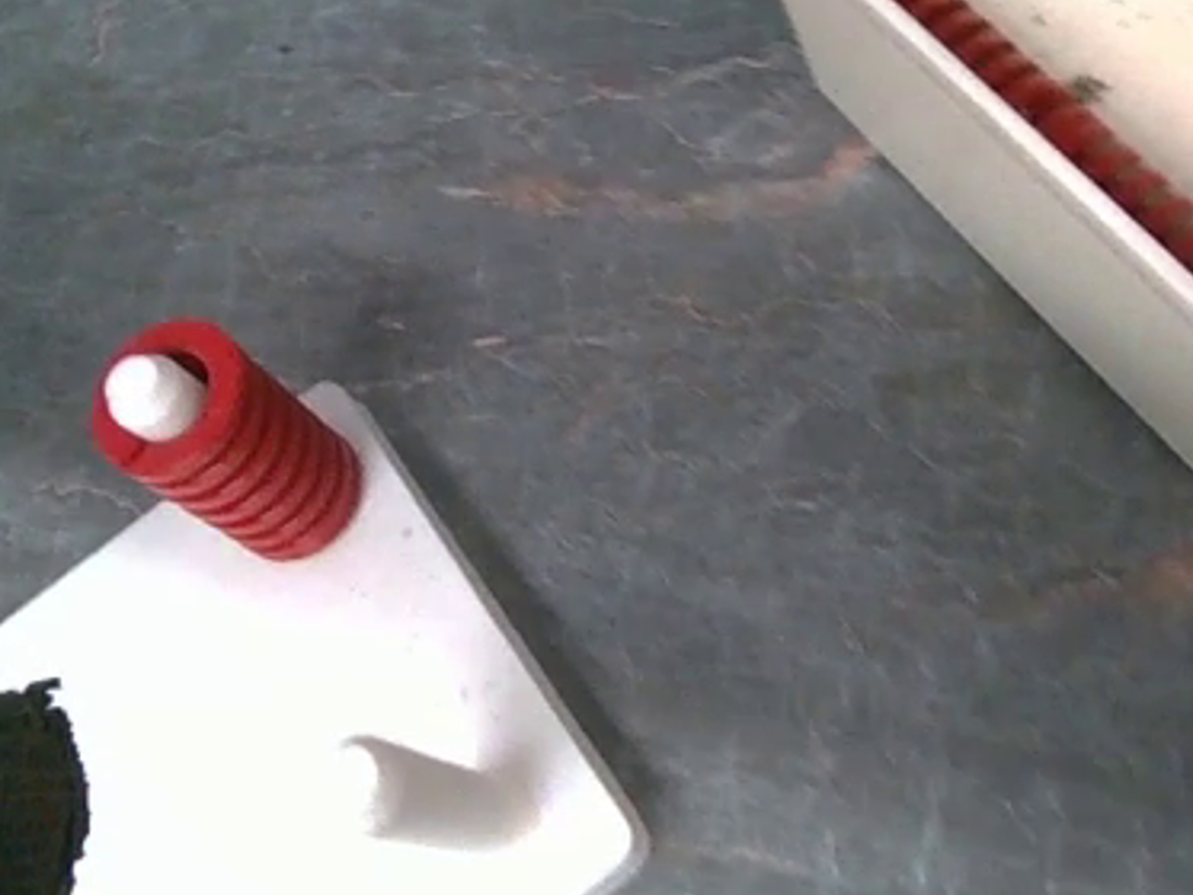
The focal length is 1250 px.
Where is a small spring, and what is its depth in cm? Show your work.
Location: (235, 445)
Opposite edges: (177, 502), (281, 385)
Apparent size = √((281 − 177)² + (502 − 385)²) = 157 px
Actual size ≈ 2.7 cm
Depth = focal length × actual size ÷ apparent size = 1250 × 2.7 ÷ 157 = 21.5 cm
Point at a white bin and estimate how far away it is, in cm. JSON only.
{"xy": [1063, 244], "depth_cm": 20.7}
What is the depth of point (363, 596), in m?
0.247
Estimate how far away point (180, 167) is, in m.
0.328
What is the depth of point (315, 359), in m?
0.292
